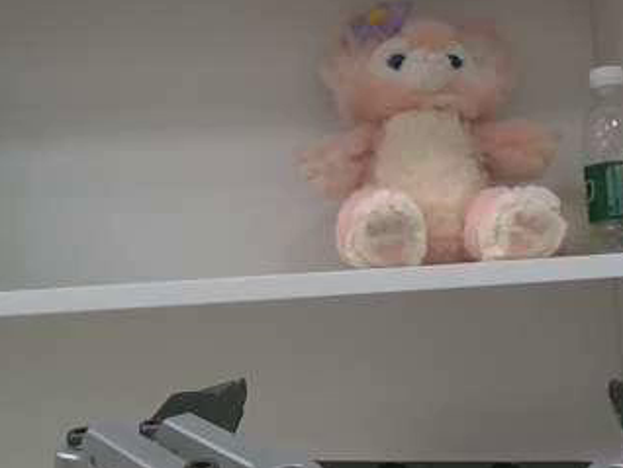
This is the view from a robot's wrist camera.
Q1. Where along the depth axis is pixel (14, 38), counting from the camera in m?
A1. 0.86 m.

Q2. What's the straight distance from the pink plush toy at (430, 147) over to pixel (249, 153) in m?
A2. 0.23 m.

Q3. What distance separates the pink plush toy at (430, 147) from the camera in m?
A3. 0.69 m.

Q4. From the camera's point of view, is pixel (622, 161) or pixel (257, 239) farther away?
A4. Pixel (257, 239).

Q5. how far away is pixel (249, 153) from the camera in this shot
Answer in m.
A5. 0.84 m.

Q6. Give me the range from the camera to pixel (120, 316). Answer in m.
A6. 0.83 m.

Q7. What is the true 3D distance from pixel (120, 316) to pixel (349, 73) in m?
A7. 0.35 m.

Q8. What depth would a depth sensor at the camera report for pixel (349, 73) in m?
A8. 0.75 m.

